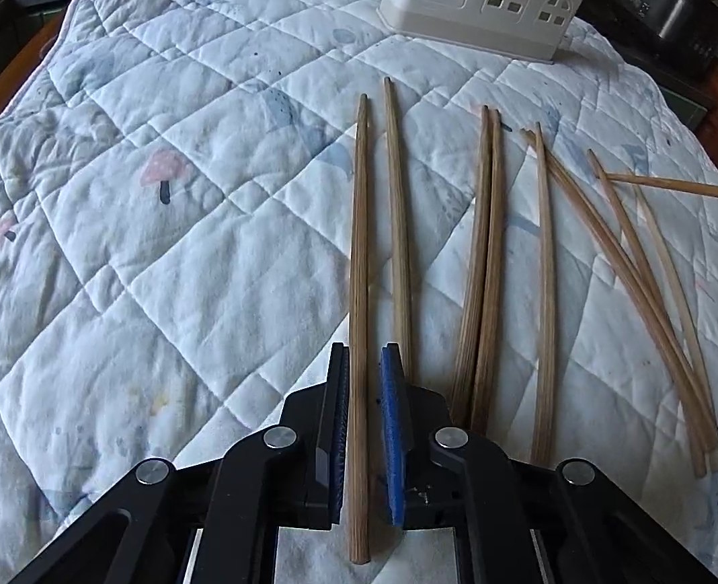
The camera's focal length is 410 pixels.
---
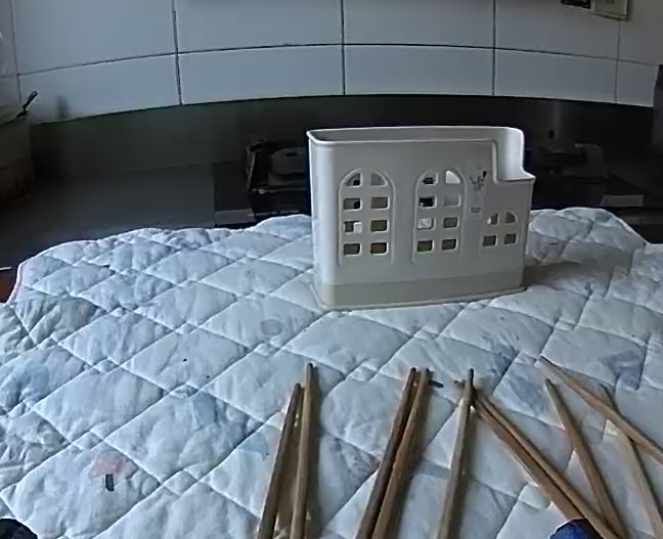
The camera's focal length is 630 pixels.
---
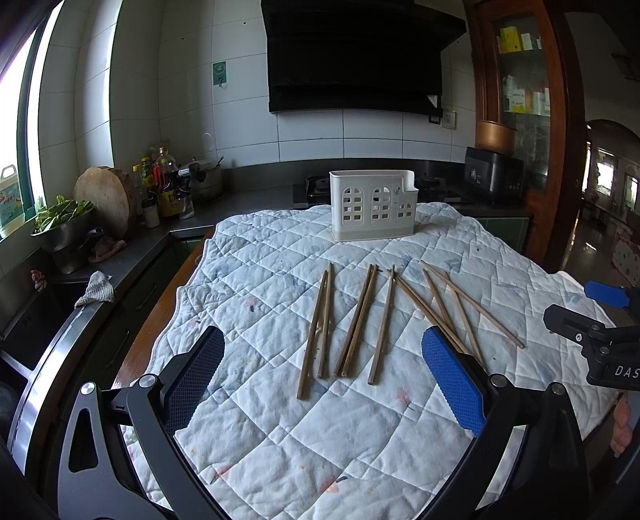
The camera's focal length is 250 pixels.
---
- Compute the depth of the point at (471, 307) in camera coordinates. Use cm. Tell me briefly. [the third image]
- 31.5 cm.
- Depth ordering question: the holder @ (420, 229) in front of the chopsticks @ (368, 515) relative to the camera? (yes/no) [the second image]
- No
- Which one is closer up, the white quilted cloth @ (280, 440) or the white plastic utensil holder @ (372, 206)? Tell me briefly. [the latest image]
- The white quilted cloth.
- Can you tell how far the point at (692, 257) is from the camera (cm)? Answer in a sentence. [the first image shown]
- The point at (692, 257) sits about 24.0 cm away.
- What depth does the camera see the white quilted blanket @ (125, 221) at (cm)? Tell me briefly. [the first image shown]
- Estimated at 16.1 cm.
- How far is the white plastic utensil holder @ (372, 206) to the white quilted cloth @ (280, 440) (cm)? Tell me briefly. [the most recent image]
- Just about 44.4 cm.
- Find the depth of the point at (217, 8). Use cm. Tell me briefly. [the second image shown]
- Somewhere near 115.2 cm.
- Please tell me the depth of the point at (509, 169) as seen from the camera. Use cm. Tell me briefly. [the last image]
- 81.8 cm.
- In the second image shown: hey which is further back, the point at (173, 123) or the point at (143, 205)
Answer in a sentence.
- The point at (173, 123) is deeper.
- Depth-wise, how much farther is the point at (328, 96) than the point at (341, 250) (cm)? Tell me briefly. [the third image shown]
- Around 49.3 cm deeper.
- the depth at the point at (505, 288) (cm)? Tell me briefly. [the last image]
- 34.2 cm.
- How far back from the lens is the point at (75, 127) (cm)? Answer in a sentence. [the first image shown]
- I'd say 18.3 cm.
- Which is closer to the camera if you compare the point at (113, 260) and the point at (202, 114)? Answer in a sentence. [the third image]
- The closer one is the point at (113, 260).
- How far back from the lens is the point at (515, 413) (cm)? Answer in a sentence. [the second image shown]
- It's about 38.4 cm away.
